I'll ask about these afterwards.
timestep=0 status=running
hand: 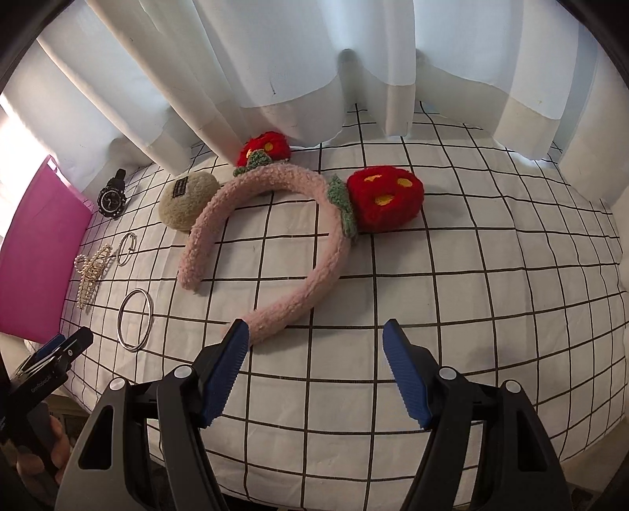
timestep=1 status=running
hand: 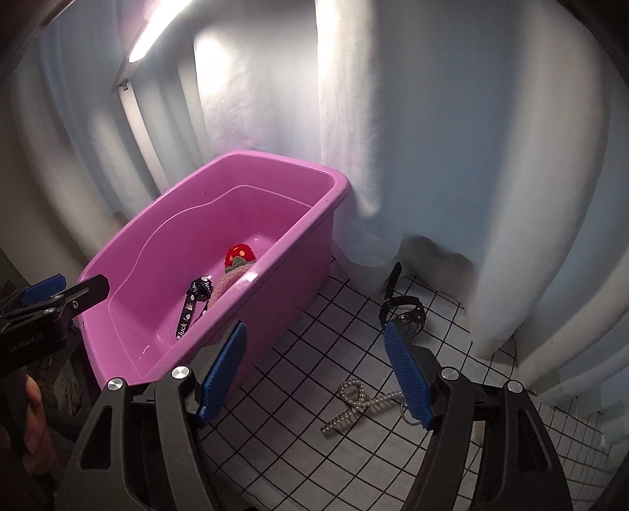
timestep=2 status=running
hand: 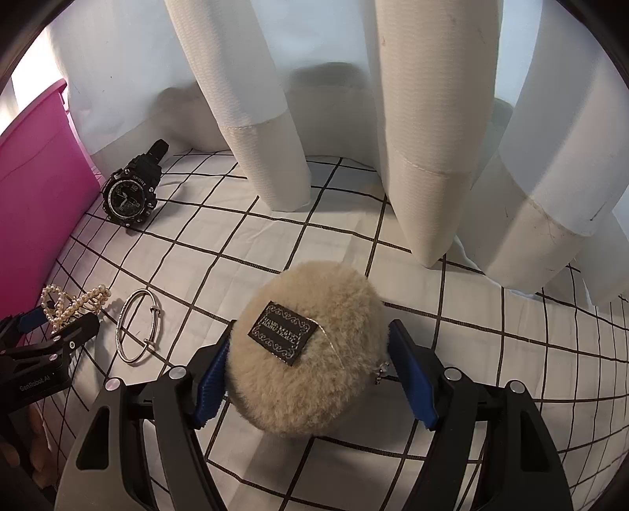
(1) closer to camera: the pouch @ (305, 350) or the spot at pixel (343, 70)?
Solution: The pouch @ (305, 350).
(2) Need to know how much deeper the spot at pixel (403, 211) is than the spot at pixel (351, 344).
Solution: Around 4 cm.
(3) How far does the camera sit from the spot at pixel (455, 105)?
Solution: Around 6 cm.
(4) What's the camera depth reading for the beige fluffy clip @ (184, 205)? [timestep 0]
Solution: Around 21 cm.
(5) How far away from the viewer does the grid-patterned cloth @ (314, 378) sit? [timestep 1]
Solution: Around 31 cm.
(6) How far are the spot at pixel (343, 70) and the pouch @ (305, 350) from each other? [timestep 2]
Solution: Around 18 cm.
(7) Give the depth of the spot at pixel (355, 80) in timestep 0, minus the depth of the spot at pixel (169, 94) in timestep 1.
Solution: -13 cm.
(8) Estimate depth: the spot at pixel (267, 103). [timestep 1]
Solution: Around 31 cm.
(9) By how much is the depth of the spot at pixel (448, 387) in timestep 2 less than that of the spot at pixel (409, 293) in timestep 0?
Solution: 10 cm.
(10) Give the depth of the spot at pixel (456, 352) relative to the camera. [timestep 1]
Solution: Around 31 cm.
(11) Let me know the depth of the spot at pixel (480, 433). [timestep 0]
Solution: Around 11 cm.
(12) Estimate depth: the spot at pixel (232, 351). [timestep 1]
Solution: Around 9 cm.
